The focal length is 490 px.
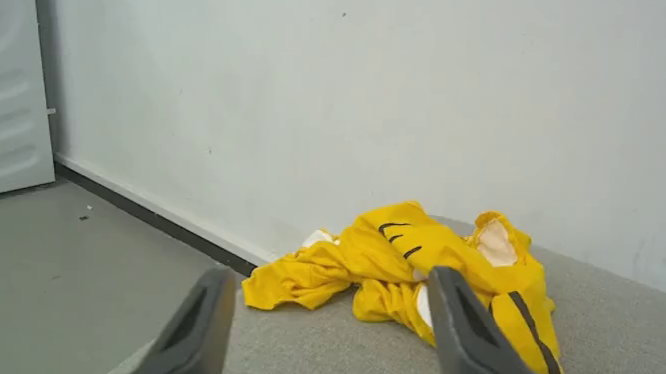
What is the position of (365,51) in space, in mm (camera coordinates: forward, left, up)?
(796, -50, 214)

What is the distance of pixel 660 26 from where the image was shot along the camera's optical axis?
560 mm

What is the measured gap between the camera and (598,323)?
1.313 feet

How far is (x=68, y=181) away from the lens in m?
1.529

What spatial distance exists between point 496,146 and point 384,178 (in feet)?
0.659

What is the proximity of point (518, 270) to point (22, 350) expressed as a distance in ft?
2.841

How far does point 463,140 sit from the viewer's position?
73.6 cm

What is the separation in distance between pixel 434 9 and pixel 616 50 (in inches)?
9.82

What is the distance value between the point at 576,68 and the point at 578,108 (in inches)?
2.00

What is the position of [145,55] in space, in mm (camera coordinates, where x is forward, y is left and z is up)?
(1120, 417, 291)

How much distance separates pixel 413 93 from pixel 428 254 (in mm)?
461

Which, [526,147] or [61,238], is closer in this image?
[526,147]

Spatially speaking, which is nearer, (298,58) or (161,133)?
(298,58)

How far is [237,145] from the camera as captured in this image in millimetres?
1021

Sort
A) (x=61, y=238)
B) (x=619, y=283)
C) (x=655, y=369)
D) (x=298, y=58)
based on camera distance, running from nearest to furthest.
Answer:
(x=655, y=369), (x=619, y=283), (x=298, y=58), (x=61, y=238)

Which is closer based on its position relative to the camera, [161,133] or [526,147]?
[526,147]

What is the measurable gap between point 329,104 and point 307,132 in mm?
74

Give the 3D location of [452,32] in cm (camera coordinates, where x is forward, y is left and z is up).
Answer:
(70.6, -16.8, 21.9)

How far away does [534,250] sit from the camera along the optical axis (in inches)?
21.58

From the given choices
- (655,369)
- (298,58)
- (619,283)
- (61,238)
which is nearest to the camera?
(655,369)

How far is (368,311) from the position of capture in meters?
0.379

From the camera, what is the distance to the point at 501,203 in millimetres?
722

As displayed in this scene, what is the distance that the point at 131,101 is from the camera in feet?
3.933
